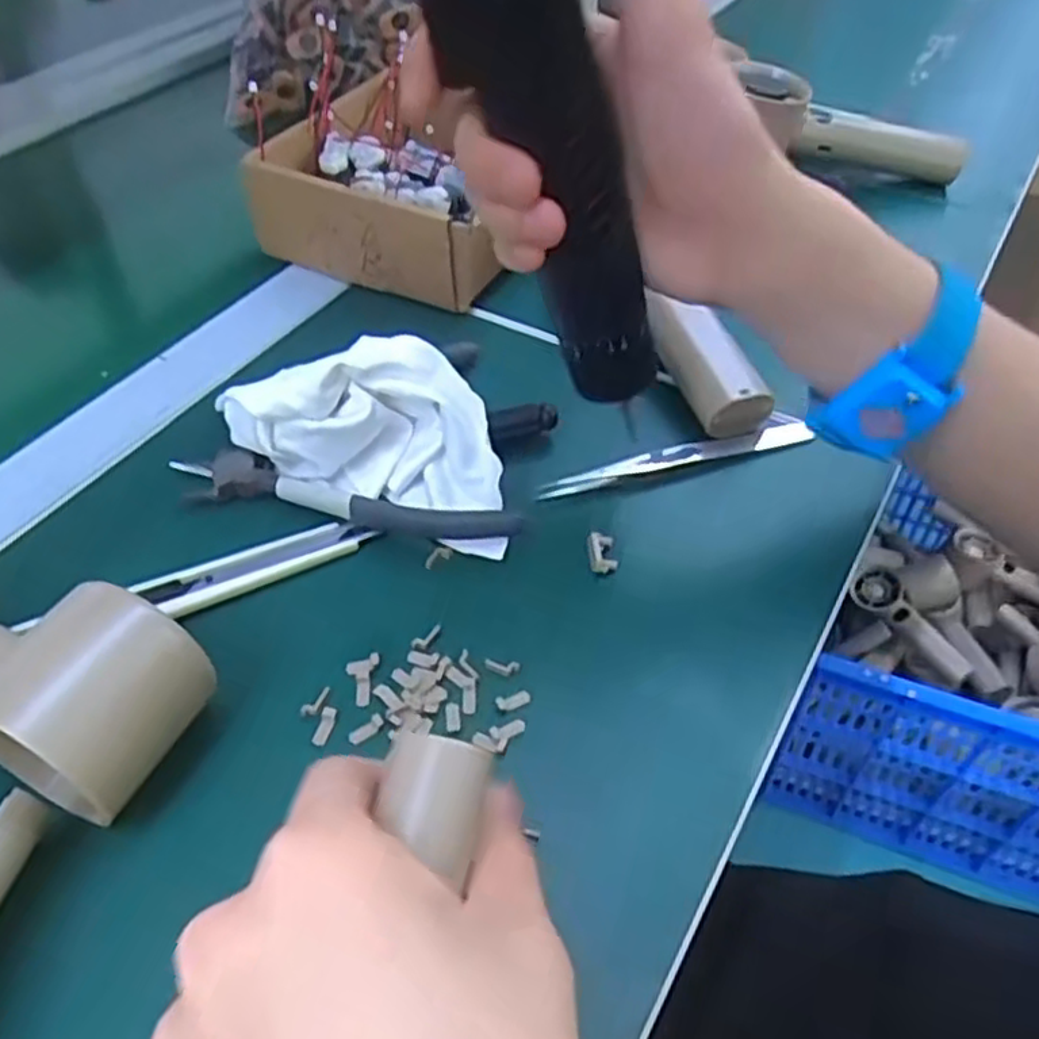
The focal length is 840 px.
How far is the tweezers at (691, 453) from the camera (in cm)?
36.7
